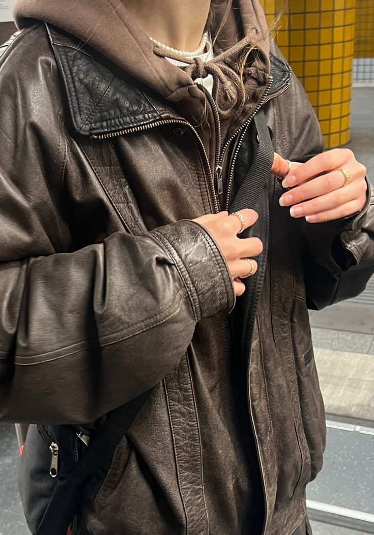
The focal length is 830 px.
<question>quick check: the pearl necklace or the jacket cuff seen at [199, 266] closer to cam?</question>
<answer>The jacket cuff.</answer>
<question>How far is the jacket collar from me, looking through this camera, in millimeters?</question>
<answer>985mm.</answer>
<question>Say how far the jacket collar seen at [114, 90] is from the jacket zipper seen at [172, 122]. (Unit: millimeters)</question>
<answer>80mm.</answer>
